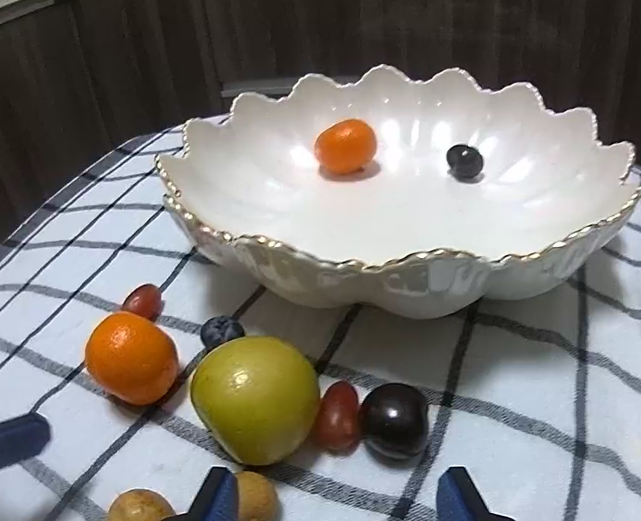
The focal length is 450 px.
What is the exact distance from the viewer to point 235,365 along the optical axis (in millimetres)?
148

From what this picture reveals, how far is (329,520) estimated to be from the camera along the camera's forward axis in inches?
5.38

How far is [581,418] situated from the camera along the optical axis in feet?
0.504

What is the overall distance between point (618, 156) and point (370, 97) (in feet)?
0.684

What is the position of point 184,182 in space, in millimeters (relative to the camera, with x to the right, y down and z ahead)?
(-78, -48, 253)

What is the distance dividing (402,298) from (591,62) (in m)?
0.692

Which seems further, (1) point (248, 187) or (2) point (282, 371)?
(1) point (248, 187)

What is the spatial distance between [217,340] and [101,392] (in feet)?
0.220

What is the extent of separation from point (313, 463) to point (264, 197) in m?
0.200

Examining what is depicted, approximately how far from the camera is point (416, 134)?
355 millimetres

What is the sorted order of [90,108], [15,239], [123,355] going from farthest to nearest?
1. [90,108]
2. [15,239]
3. [123,355]

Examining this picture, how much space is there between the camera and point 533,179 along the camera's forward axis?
287 millimetres

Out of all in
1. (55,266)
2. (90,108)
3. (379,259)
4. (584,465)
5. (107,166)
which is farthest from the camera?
(90,108)

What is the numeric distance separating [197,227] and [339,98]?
226mm

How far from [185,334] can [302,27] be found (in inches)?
27.94

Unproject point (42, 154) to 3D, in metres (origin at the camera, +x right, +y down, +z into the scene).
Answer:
(-0.631, -0.277, 0.876)

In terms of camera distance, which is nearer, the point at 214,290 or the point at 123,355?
the point at 123,355

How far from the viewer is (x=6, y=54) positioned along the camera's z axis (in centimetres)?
71.7

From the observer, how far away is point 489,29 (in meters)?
0.639

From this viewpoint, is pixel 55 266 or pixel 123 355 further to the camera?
pixel 55 266

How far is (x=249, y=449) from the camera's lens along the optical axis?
140 mm

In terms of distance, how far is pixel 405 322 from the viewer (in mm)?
214

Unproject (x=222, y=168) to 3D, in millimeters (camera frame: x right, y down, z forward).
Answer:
(-66, -65, 301)
